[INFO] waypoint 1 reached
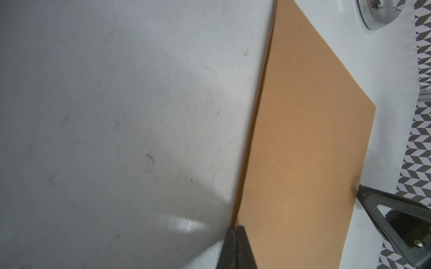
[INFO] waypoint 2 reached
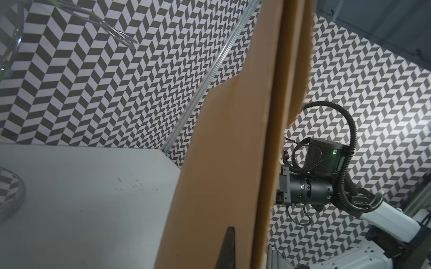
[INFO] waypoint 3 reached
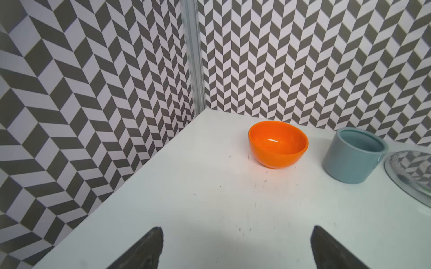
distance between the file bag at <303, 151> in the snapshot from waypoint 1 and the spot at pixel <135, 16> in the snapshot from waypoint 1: 5.6 inches
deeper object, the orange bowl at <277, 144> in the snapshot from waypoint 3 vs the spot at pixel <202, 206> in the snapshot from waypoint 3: the orange bowl at <277, 144> in the snapshot from waypoint 3
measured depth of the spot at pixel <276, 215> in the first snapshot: 4.9 inches
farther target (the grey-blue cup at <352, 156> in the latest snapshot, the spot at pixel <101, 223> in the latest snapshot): the grey-blue cup at <352, 156> in the latest snapshot
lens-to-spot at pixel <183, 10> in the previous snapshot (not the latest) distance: 20.8 inches
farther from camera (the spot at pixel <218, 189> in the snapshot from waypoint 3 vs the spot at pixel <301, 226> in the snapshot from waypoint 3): the spot at pixel <218, 189> in the snapshot from waypoint 3
